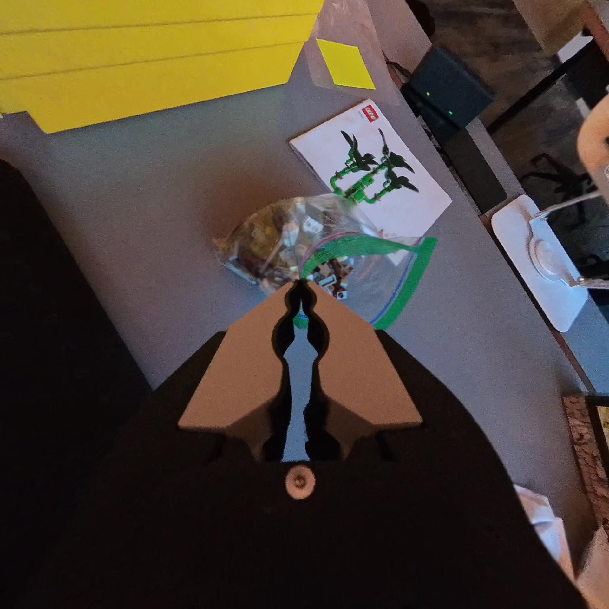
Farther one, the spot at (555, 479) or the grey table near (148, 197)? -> The spot at (555, 479).
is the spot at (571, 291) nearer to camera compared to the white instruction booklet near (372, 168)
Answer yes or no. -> No.
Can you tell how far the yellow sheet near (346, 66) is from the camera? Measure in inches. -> 14.9 inches.
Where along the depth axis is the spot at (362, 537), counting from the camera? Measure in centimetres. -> 4.3 centimetres.
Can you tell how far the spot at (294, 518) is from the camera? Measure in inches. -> 1.8 inches.
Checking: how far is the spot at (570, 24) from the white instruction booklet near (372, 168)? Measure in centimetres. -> 512.2 centimetres.
